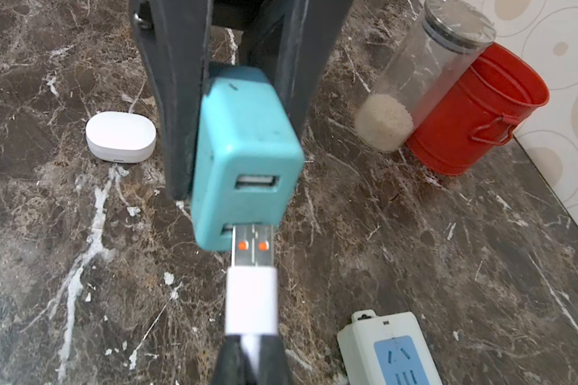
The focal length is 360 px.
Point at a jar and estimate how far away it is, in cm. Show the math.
Position in the image: (452, 31)
Edge pixels: (392, 58), (447, 91)
Span in the image = √((447 - 392)² + (91 - 58)²) = 64 px
Actual span ≈ 6.1 cm
Distance from the camera = focal length × actual span / span in the image = 360 × 6.1 / 64 = 34.3 cm
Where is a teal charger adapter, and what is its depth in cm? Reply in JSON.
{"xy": [249, 157], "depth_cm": 9.3}
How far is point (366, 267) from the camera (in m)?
0.335
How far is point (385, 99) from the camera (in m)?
0.393
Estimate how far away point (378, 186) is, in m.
0.397
